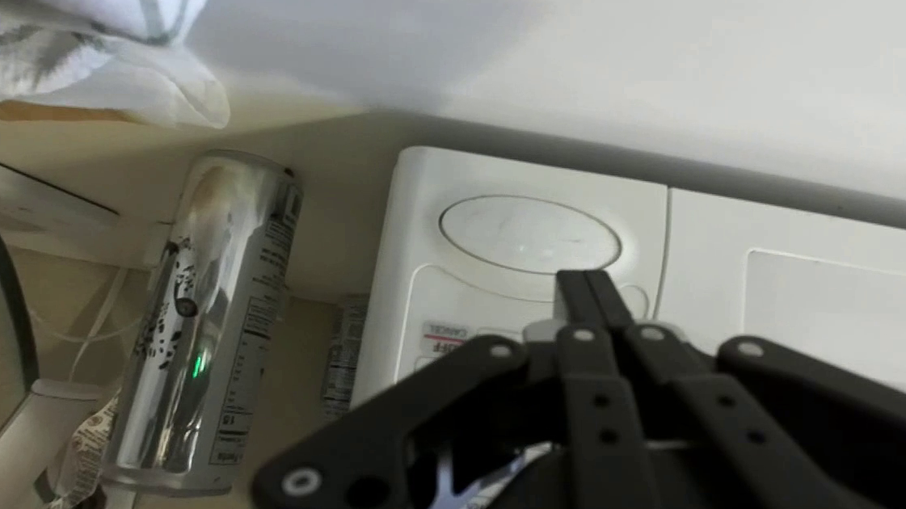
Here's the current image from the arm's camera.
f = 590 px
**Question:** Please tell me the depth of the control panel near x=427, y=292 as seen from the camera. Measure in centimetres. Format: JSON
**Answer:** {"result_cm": 19.3}

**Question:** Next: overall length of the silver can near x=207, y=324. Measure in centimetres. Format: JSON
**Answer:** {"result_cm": 14.6}

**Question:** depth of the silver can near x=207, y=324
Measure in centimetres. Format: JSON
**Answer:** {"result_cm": 24.8}

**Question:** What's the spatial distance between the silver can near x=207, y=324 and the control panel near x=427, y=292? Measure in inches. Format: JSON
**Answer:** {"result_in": 4.4}

